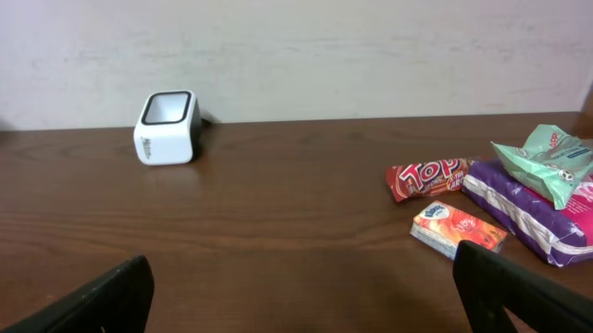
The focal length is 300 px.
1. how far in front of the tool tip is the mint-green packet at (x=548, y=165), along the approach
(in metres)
0.196 metres
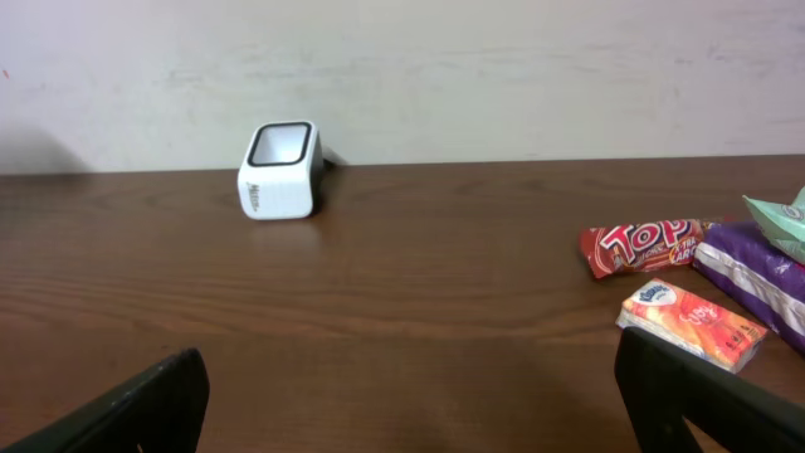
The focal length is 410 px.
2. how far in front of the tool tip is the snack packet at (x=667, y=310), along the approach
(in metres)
0.164 metres
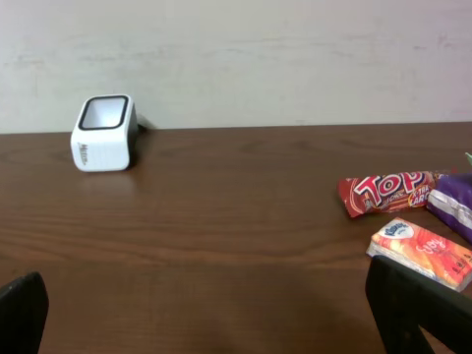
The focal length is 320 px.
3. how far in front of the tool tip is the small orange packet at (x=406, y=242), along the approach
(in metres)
0.164 metres
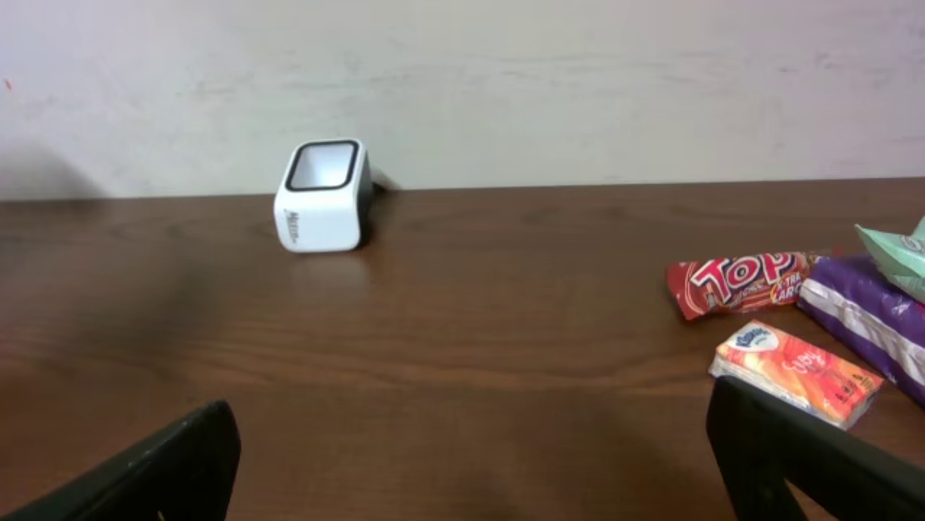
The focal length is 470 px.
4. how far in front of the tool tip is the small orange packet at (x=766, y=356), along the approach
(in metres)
0.164 metres
